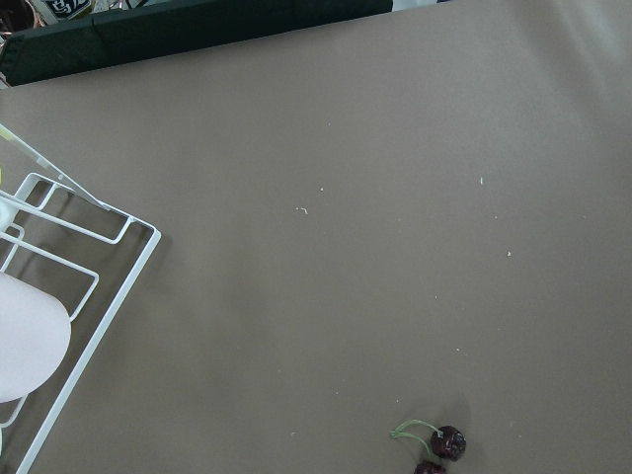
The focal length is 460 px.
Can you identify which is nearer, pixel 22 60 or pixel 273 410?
pixel 273 410

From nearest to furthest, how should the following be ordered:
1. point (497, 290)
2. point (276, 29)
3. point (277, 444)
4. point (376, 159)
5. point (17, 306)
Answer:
point (17, 306) < point (277, 444) < point (497, 290) < point (376, 159) < point (276, 29)

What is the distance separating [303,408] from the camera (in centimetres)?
36.5

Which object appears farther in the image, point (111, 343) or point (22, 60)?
point (22, 60)

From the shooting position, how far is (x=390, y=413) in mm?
365

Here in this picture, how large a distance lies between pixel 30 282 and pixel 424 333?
338 mm

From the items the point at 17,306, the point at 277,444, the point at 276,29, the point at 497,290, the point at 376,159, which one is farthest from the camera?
the point at 276,29

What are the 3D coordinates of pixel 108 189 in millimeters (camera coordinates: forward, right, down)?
(418, -190, -46)

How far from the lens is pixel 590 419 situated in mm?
364

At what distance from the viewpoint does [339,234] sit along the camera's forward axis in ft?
1.335

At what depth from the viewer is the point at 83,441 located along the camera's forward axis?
0.357 m

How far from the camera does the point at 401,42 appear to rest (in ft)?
1.527

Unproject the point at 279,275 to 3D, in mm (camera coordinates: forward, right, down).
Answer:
(396, -31, 31)

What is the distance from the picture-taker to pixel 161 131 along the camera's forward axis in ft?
1.429

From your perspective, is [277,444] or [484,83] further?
[484,83]

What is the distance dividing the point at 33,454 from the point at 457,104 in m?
0.473

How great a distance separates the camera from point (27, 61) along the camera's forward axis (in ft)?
1.424

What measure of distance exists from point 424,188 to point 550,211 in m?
0.115

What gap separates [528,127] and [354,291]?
23.3 centimetres

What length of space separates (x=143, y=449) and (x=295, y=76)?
357mm

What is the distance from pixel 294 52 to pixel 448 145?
0.179 meters

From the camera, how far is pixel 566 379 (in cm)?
37.3

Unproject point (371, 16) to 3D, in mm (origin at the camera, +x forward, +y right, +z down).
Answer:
(475, 57, -231)
